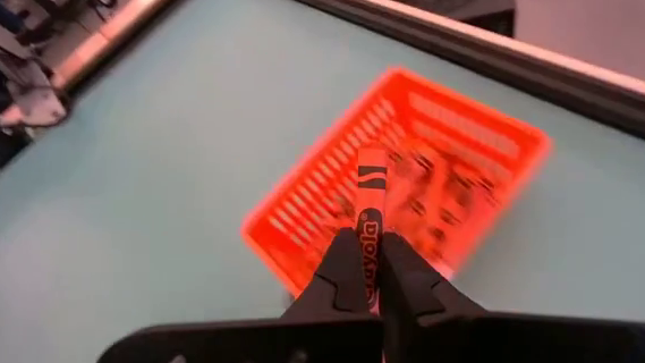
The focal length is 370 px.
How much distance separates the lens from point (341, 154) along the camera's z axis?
26.0 cm

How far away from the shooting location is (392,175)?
0.853 ft

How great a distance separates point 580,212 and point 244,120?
292 mm

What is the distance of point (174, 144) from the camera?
15.62 inches

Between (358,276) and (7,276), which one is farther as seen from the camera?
(7,276)

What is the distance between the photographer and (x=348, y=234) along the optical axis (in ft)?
0.336

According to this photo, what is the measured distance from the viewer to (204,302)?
283 mm

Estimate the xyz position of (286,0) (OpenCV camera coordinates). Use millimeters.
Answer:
(-44, -219, 449)

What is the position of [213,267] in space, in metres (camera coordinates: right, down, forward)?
(-0.087, 0.069, 0.296)

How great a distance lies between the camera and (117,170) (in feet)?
1.359

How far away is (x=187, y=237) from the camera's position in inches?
12.75

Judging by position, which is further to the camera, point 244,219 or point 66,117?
point 66,117

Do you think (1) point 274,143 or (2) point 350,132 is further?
(1) point 274,143

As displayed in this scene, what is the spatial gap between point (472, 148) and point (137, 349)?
240mm

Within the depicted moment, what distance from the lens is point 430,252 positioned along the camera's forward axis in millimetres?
217

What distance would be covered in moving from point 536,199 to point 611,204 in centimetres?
3.9

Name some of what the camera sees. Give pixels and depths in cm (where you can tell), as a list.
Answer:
- orange bin (444,162): 24.9 cm
- orange crayon (372,192)

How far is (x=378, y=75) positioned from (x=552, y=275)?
212mm
